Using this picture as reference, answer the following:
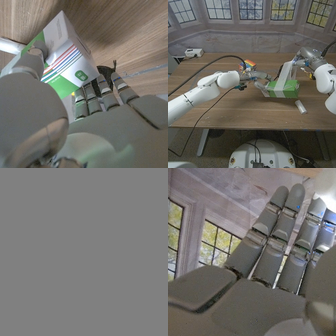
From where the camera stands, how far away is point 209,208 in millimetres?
606

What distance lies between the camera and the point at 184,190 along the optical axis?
24.55 inches

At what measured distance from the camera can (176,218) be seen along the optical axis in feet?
2.10

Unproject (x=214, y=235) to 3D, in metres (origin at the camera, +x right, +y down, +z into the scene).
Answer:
(-0.127, -0.055, 0.610)

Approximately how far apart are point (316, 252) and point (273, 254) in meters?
0.03

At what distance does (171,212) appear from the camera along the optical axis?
645 millimetres

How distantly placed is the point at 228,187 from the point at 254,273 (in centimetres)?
54.4

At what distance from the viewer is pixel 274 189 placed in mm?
558

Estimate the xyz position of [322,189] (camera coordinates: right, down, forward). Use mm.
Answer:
(50, -42, 100)

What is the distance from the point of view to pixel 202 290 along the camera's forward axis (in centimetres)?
6.9

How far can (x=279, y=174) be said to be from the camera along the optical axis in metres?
0.56

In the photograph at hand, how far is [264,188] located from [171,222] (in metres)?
0.36

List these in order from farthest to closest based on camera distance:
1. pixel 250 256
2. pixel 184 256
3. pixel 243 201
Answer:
pixel 184 256 → pixel 243 201 → pixel 250 256

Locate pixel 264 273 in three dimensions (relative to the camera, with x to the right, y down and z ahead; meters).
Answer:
(0.008, 0.013, 0.098)

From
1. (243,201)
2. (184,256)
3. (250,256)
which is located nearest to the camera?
(250,256)

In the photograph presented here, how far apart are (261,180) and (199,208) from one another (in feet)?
0.80

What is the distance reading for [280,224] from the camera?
11.3 centimetres

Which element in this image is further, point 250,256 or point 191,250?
point 191,250

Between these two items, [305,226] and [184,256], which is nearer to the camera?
[305,226]

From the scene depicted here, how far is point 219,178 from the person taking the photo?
1.942ft

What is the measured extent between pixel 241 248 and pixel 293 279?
0.128 ft

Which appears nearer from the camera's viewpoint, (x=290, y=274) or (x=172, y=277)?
(x=290, y=274)

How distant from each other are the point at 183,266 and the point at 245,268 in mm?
612
